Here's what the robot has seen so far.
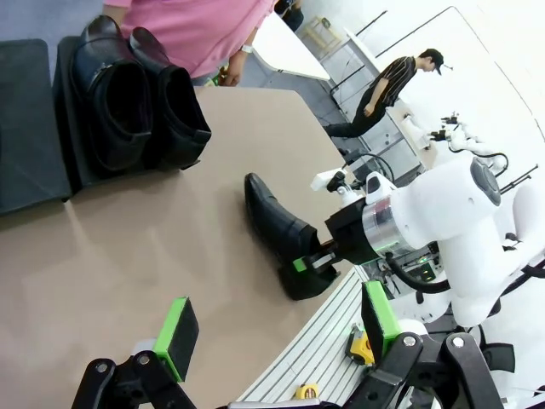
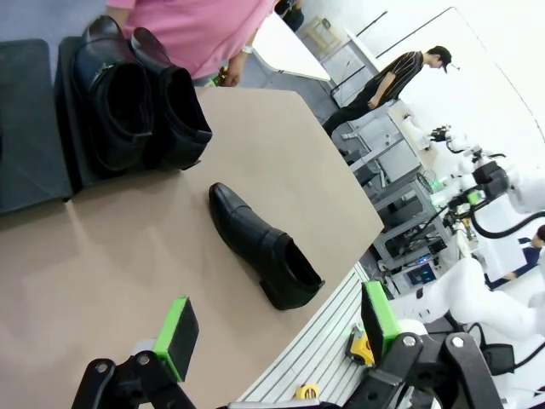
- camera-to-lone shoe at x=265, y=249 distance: 513 mm.
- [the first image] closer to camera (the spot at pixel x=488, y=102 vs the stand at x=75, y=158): The stand at x=75, y=158.
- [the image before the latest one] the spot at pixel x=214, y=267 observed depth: 513 mm.
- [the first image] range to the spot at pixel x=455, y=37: 3103 mm.
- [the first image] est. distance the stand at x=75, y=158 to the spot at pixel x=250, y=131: 489 mm.
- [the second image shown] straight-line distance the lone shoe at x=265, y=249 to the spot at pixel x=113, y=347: 284 mm.
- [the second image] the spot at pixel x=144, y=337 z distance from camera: 376 mm.
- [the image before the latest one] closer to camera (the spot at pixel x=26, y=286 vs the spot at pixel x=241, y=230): The spot at pixel x=26, y=286.
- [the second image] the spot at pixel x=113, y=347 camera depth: 339 mm.
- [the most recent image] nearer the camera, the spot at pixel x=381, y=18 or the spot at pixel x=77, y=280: The spot at pixel x=77, y=280.
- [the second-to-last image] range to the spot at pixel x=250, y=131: 772 mm.
